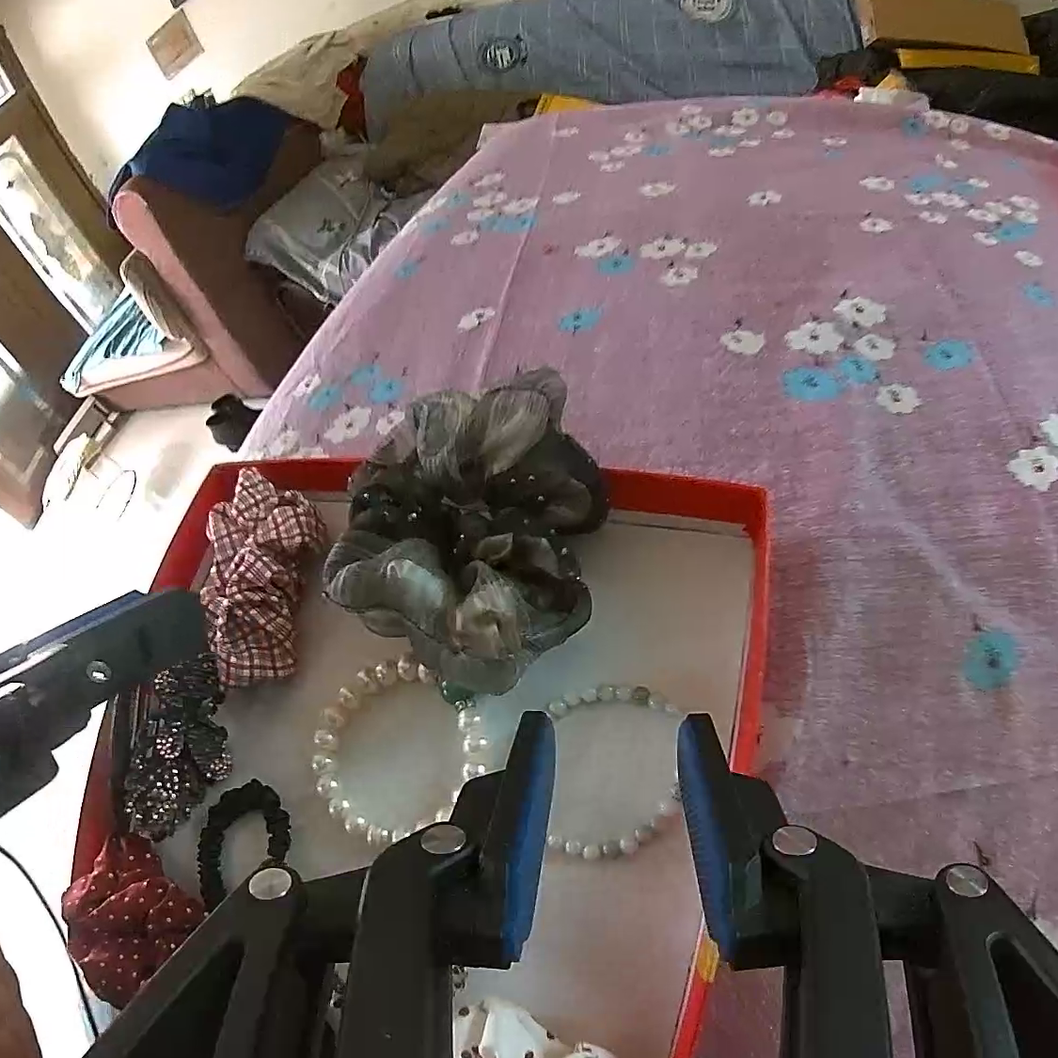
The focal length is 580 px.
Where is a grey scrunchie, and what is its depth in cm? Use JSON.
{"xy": [472, 543], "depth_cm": 17.3}
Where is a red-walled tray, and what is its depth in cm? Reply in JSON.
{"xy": [754, 608], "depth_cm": 17.9}
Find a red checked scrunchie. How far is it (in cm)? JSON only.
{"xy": [256, 580], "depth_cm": 18.9}
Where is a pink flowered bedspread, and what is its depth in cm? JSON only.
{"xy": [952, 402], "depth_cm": 21.9}
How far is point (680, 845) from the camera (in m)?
0.160
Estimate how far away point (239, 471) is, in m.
0.239
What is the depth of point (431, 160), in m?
1.207
